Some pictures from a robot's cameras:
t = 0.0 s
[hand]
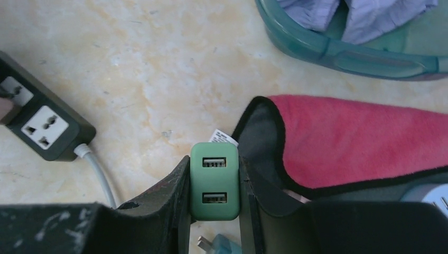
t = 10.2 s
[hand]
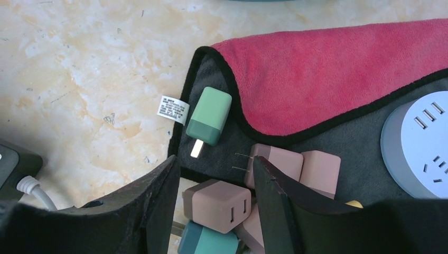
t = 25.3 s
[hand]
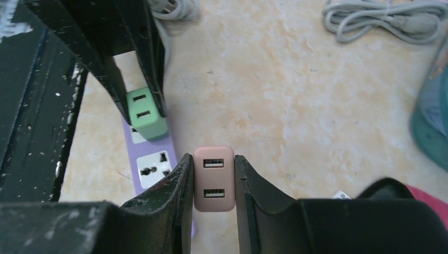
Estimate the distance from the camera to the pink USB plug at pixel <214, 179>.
13.6cm
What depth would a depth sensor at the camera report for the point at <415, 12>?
31.8cm
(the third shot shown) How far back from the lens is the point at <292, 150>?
28.3cm
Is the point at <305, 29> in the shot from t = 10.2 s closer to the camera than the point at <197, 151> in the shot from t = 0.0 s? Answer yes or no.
No
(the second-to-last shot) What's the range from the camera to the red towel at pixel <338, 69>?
23.2cm
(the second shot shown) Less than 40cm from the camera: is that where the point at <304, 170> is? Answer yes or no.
Yes
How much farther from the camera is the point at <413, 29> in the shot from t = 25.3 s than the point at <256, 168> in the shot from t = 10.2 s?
18.5cm
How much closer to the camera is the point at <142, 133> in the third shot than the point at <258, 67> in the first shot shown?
6.2cm
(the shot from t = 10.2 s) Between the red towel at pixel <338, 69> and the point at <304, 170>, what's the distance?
11.1cm
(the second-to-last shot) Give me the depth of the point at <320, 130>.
23.1cm
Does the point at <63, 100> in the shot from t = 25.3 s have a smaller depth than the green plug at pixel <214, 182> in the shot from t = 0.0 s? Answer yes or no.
No
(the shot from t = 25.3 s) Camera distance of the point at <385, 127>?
29.6cm
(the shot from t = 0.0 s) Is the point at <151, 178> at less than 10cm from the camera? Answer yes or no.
No
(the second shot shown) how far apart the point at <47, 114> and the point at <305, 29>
28.4cm
